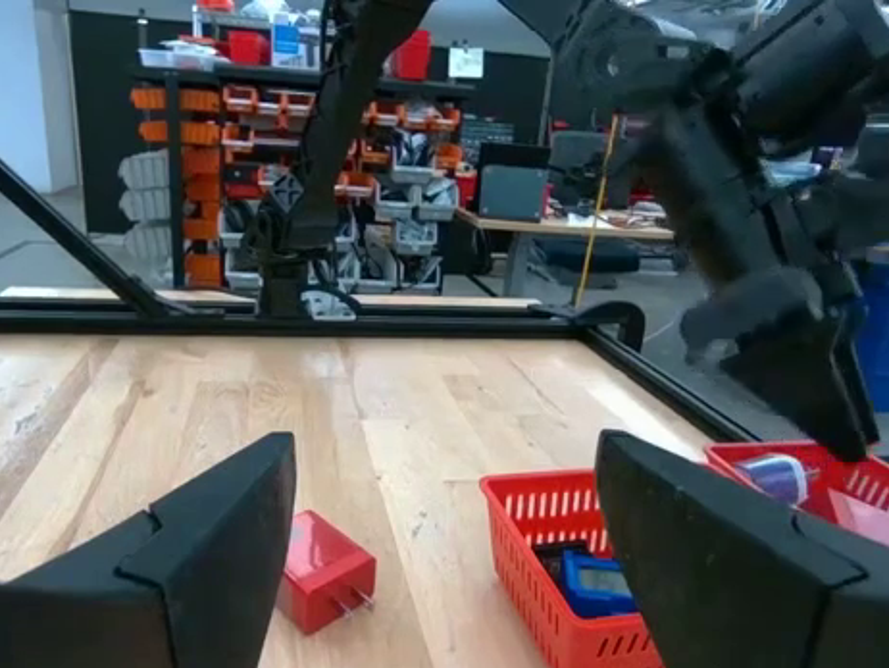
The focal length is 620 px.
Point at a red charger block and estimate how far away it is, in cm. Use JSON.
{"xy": [328, 586], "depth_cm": 30.6}
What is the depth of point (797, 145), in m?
0.319
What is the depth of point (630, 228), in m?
2.346
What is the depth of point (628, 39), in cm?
34.5
